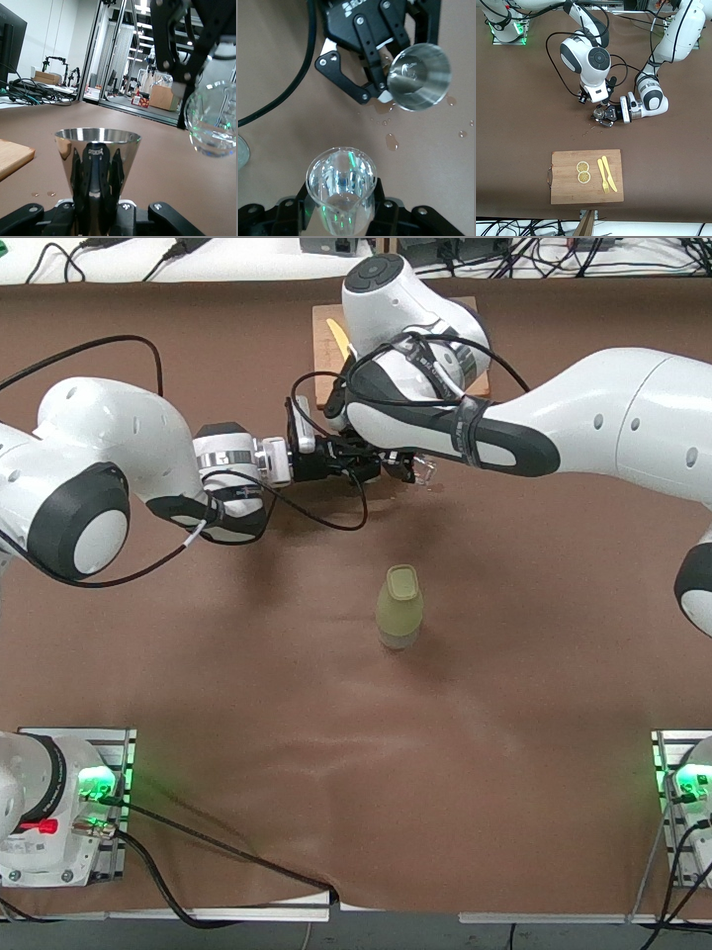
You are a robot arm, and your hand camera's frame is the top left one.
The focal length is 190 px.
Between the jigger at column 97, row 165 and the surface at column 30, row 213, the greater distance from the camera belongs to the surface at column 30, row 213.
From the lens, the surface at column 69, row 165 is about 90 millimeters away.
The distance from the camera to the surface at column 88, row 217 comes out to 93 millimeters.
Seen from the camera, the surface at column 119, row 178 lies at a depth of 91 millimeters.
